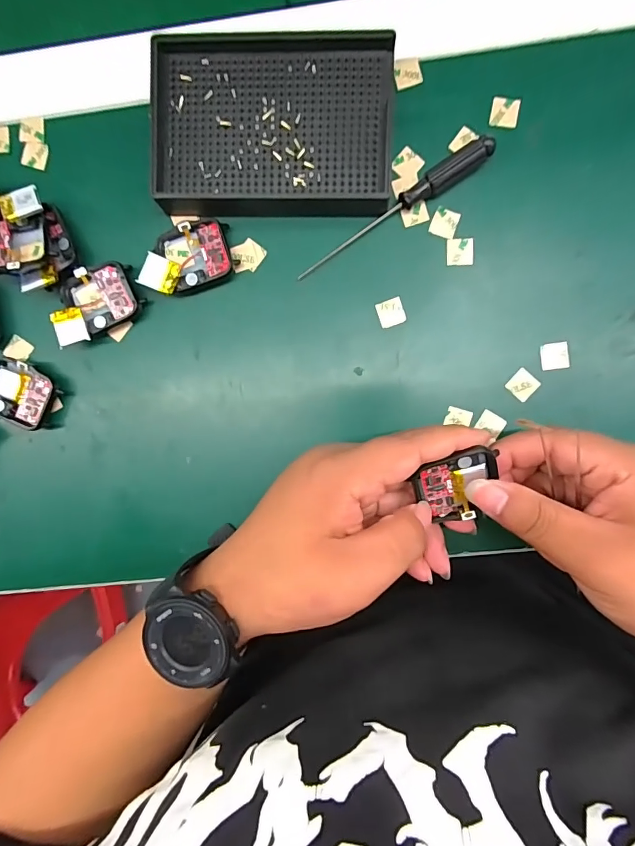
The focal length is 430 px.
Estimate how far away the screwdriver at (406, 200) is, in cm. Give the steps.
Edges: (297, 278), (496, 143)
Physical size across the view: about 14.1 cm
Apparent size = sqrt((496 - 297)^2 + (278 - 143)^2) = 240 px
Distance = focal length * physical size / apparent size = 430 * 14.1 / 240 = 25.3 cm
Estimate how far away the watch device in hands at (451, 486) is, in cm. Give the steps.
Edges: (410, 477), (498, 477)
Physical size across the view: about 4.6 cm
Apparent size = 498 - 410 = 88 px
Distance = focal length * physical size / apparent size = 430 * 4.6 / 88 = 22.5 cm
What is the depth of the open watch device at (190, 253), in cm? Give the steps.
Edges: (140, 271), (233, 271)
Physical size across the view: about 5.6 cm
Apparent size = 233 - 140 = 93 px
Distance = focal length * physical size / apparent size = 430 * 5.6 / 93 = 25.9 cm
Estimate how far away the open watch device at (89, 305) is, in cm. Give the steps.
Edges: (49, 319), (131, 285)
Physical size across the view: about 5.5 cm
Apparent size = sqrt((131 - 49)^2 + (319 - 285)^2) = 89 px
Distance = focal length * physical size / apparent size = 430 * 5.5 / 89 = 26.6 cm
